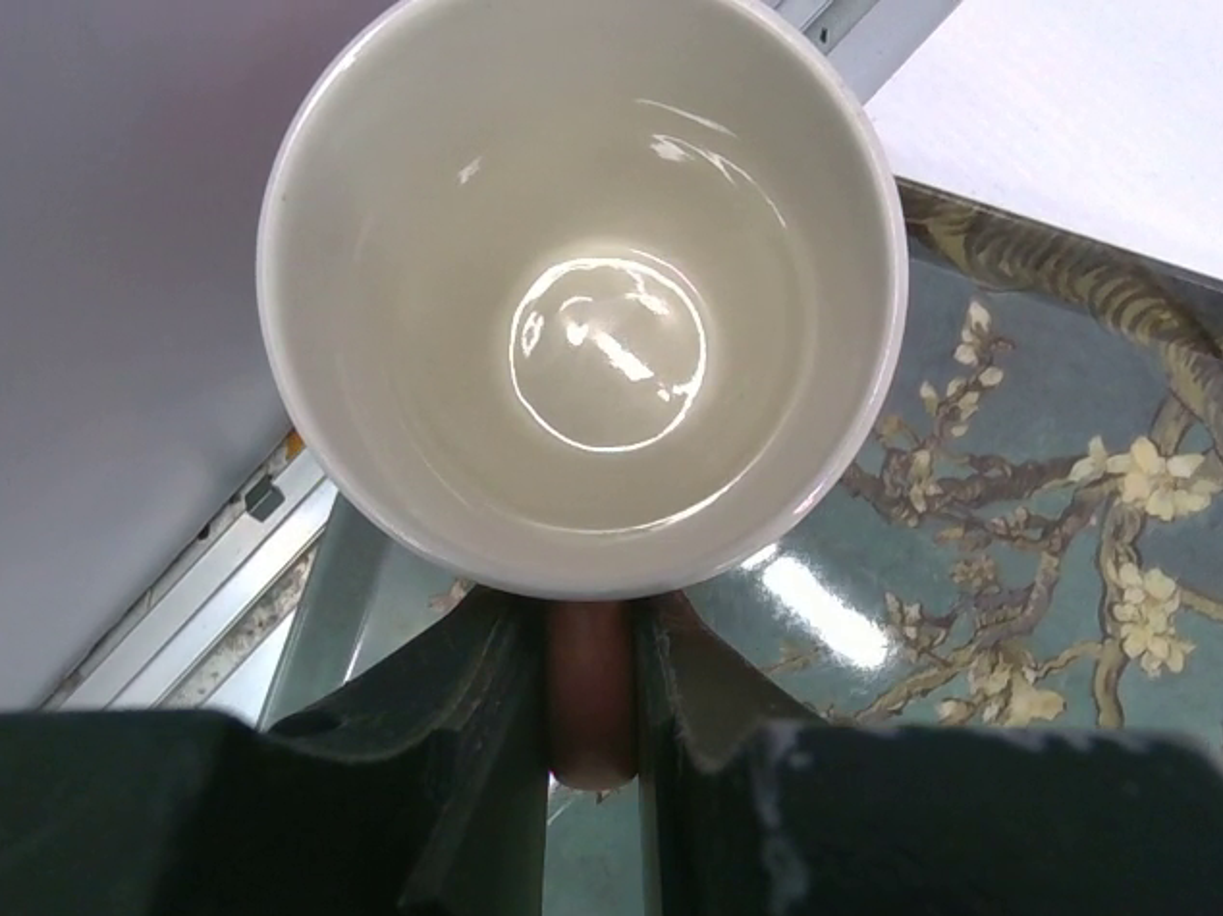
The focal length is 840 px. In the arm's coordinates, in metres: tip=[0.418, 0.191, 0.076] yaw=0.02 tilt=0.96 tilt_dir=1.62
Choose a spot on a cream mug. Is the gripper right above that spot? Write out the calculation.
Cream mug: at (583, 226)
Where the gripper would land: (594, 564)
Error right in the image ≈ 0.000 m
Error up in the image ≈ 0.053 m
Image right, in the arm's axes = (cos(yaw), sin(yaw)) = (cos(0.02), sin(0.02)) = (1.000, 0.020)
Image up, in the arm's axes = (-sin(yaw), cos(yaw)) = (-0.020, 1.000)
Move = error right * image right + error up * image up = 0.000 * (1.000, 0.020) + 0.053 * (-0.020, 1.000) = (-0.001, 0.053) m
New position = tip + move = (0.418, 0.191) + (-0.001, 0.053) = (0.417, 0.244) m
Distance to move = sqrt((-0.001)^2 + 0.053^2) = 0.053 m
Lined up (within 0.02 m)? 0.053 >= 0.02, so no
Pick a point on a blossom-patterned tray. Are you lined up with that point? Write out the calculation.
Blossom-patterned tray: at (1112, 548)
Where the gripper would land: (594, 564)
Error right in the image ≈ 0.121 m
Error up in the image ≈ 0.003 m
Image right, in the arm's axes = (cos(yaw), sin(yaw)) = (cos(0.02), sin(0.02)) = (1.000, 0.020)
Image up, in the arm's axes = (-sin(yaw), cos(yaw)) = (-0.020, 1.000)
Move = error right * image right + error up * image up = 0.121 * (1.000, 0.020) + 0.003 * (-0.020, 1.000) = (0.121, 0.005) m
New position = tip + move = (0.418, 0.191) + (0.121, 0.005) = (0.539, 0.196) m
Distance to move = sqrt(0.121^2 + 0.005^2) = 0.121 m
Lined up (within 0.02 m)? 0.121 >= 0.02, so no
